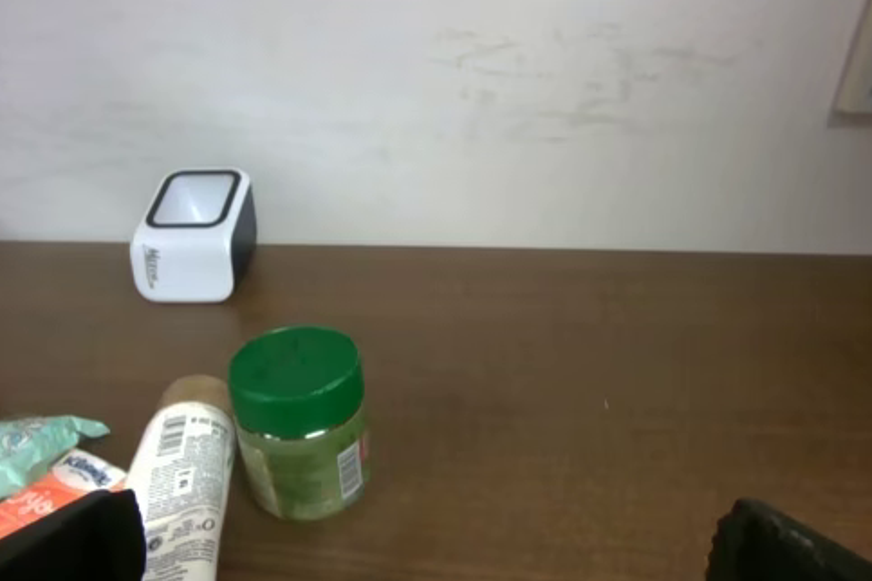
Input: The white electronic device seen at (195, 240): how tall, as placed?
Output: approximately 8.7 centimetres
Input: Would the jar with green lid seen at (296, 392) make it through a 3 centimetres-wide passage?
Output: no
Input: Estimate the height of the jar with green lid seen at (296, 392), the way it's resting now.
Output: approximately 8.6 centimetres
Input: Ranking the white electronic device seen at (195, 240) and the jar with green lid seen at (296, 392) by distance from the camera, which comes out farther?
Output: the white electronic device
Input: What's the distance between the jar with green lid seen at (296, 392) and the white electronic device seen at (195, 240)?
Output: approximately 28.4 centimetres
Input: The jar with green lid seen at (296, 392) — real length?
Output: approximately 10.2 centimetres
